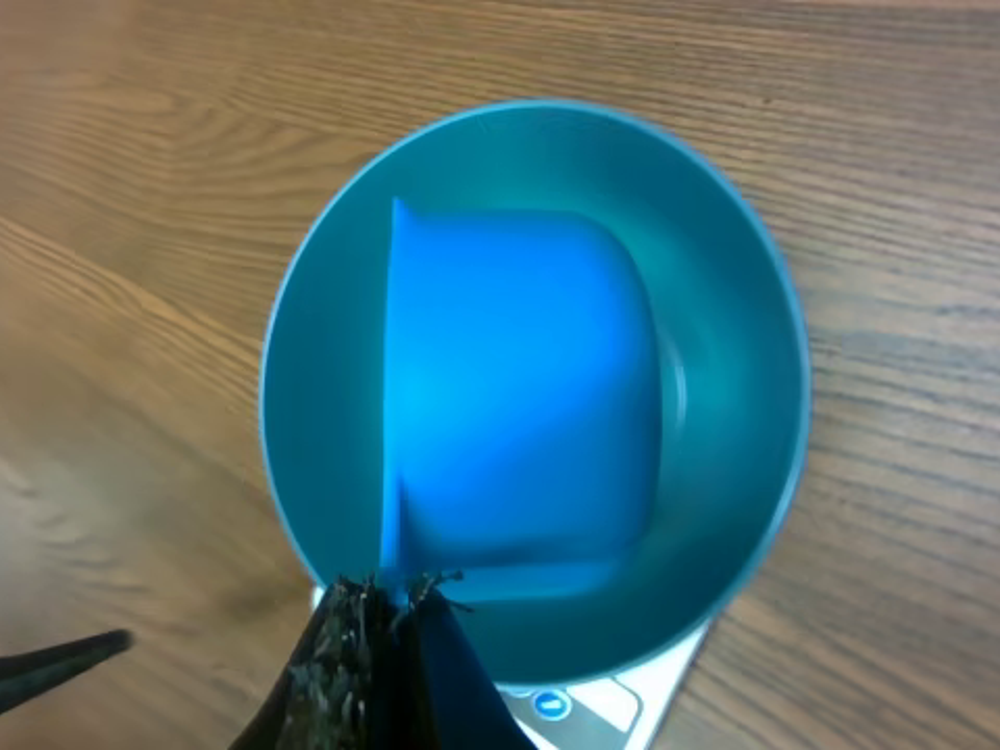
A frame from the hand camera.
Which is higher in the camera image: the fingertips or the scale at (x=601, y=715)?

The fingertips

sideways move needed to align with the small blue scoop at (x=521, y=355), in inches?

Right: 0.8 inches

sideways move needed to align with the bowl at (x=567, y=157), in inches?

Right: 2.0 inches

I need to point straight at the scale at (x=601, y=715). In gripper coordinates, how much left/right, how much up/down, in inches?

Right: 2.8 inches; down: 5.7 inches

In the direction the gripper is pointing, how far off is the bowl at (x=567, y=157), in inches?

Around 5.7 inches

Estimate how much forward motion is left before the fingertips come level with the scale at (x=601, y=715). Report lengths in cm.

Around 10.0 centimeters

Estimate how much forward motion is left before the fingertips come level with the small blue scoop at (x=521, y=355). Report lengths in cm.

Around 2.9 centimeters

